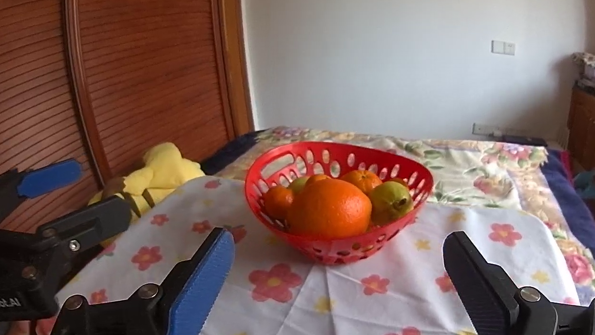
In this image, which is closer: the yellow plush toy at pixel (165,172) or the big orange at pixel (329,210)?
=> the big orange
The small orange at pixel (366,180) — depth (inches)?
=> 15.2 in
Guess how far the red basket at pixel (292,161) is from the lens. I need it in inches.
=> 18.2 in
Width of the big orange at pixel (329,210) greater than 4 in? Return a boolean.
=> false
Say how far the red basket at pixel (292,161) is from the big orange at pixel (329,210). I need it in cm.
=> 19.2 cm
